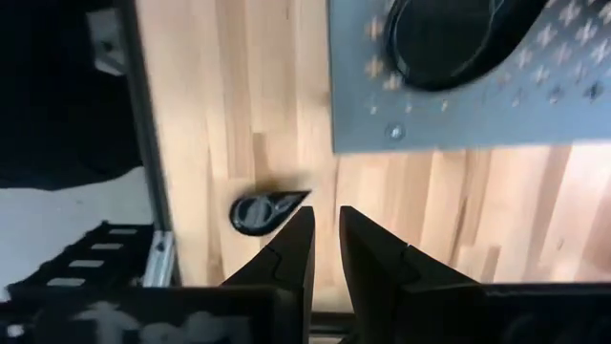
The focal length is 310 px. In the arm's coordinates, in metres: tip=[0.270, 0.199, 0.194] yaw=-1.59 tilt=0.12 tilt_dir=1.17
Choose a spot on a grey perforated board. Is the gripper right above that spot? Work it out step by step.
Grey perforated board: pixel (539, 100)
Going straight down, the gripper lands at: (338, 126)
Error right in the picture ≈ 0.089 m
Error up in the picture ≈ 0.038 m
Picture right, in the arm's axes = (cos(yaw), sin(yaw)) = (cos(-1.59), sin(-1.59)) = (-0.019, -1.000)
Picture up, in the arm's axes = (-sin(yaw), cos(yaw)) = (1.000, -0.019)
Move = error right × picture right + error up × picture up = 0.089 × (-0.019, -1.000) + 0.038 × (1.000, -0.019) = (0.036, -0.090) m
New position = tip + move = (0.270, 0.199) + (0.036, -0.090) = (0.306, 0.109) m
Length of the move = √(0.036² + (-0.090)²) = 0.097 m
Lined up (within 0.02 m)? 0.097 ≥ 0.02, so no
